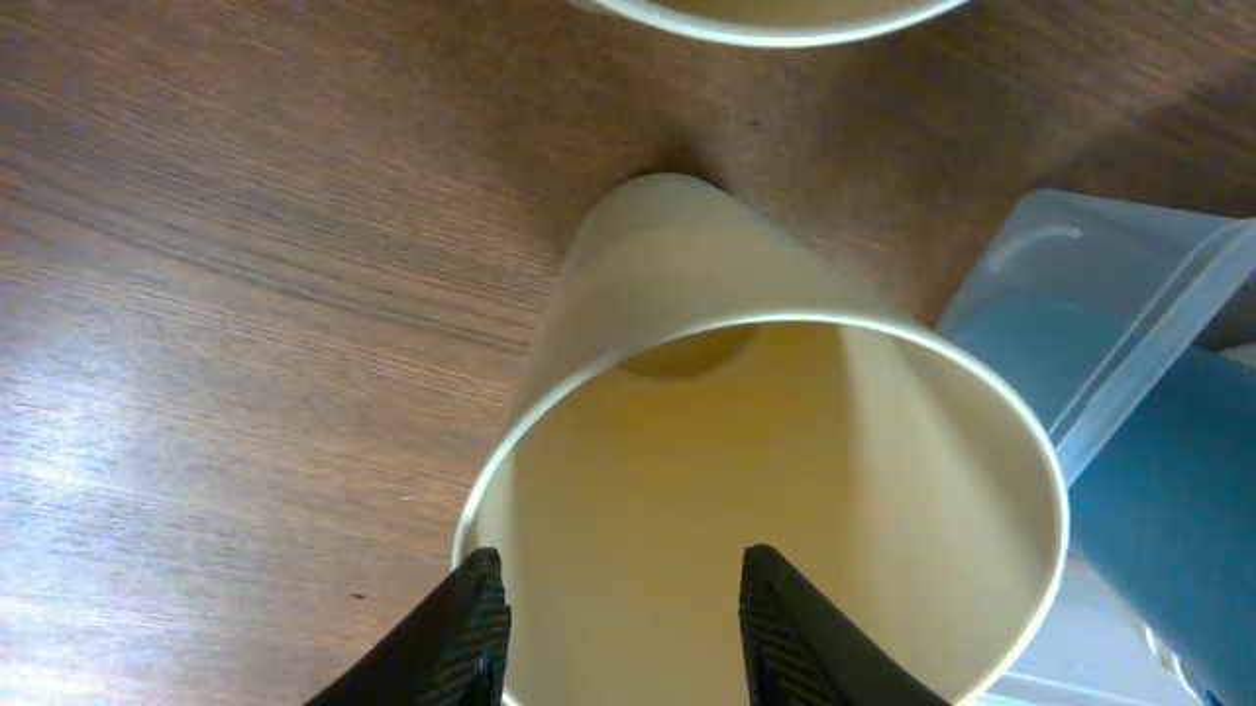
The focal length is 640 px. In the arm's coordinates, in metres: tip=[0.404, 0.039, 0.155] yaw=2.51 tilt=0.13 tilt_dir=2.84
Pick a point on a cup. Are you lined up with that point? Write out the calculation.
Cup: pixel (748, 412)
Spot straight below the gripper: (578, 269)
Offset right in the picture ≈ 0.052 m
Offset up in the picture ≈ -0.032 m
Picture right, in the arm's axes = (cos(yaw), sin(yaw)) = (cos(2.51), sin(2.51)) = (-0.807, 0.590)
Picture up, in the arm's axes = (-sin(yaw), cos(yaw)) = (-0.590, -0.807)
Move = offset right × picture right + offset up × picture up = 0.052 × (-0.807, 0.590) + (-0.032) × (-0.590, -0.807) = (-0.023, 0.057) m
Goal = tip + move = (0.404, 0.039) + (-0.023, 0.057) = (0.381, 0.096) m
Length of the move = √((-0.023)² + 0.057²) = 0.061 m
Lined up (within 0.02 m)? 0.061 ≥ 0.02, so no
